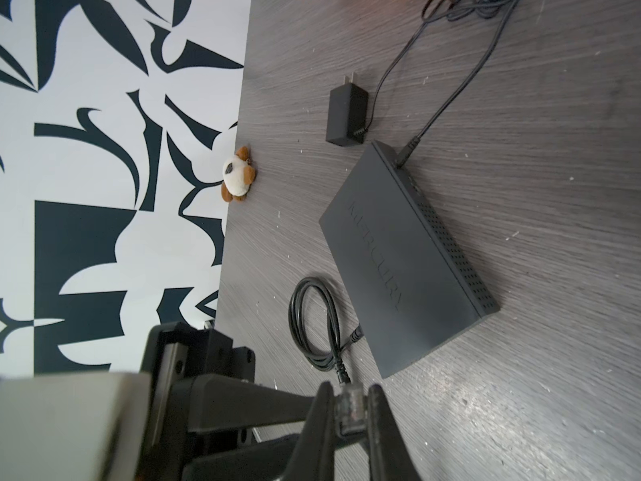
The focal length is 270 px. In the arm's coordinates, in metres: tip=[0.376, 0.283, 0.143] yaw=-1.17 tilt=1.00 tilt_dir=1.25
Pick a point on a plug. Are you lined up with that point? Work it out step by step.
Plug: pixel (351, 410)
Where the gripper would land if lowered vertically: (501, 340)
Offset right in the image ≈ 0.005 m (as if seen from straight overhead; perspective puts the point's pixel left of the landing spot)
Offset up in the image ≈ 0.000 m
Image right, in the arm's axes = (cos(yaw), sin(yaw)) = (cos(-1.17), sin(-1.17)) = (0.390, -0.921)
Image up, in the arm's axes = (-sin(yaw), cos(yaw)) = (0.921, 0.390)
Move = offset right × image right + offset up × image up = 0.005 × (0.390, -0.921) + 0.000 × (0.921, 0.390) = (0.002, -0.005) m
Target = tip + move = (0.376, 0.283) + (0.002, -0.005) = (0.378, 0.278) m
Distance to move = √(0.002² + (-0.005)²) = 0.005 m
Lined up (within 0.02 m)? 0.005 < 0.02, so yes
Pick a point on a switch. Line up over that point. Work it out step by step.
Switch: pixel (403, 266)
Where the gripper would land if lowered vertically: (501, 340)
Offset right in the image ≈ -0.058 m
Offset up in the image ≈ 0.046 m
Image right, in the arm's axes = (cos(yaw), sin(yaw)) = (cos(-1.17), sin(-1.17)) = (0.390, -0.921)
Image up, in the arm's axes = (-sin(yaw), cos(yaw)) = (0.921, 0.390)
Move = offset right × image right + offset up × image up = -0.058 × (0.390, -0.921) + 0.046 × (0.921, 0.390) = (0.020, 0.071) m
Target = tip + move = (0.376, 0.283) + (0.020, 0.071) = (0.396, 0.354) m
Distance to move = √(0.020² + 0.071²) = 0.074 m
Lined up before moving (within 0.02 m)? 0.074 ≥ 0.02, so no
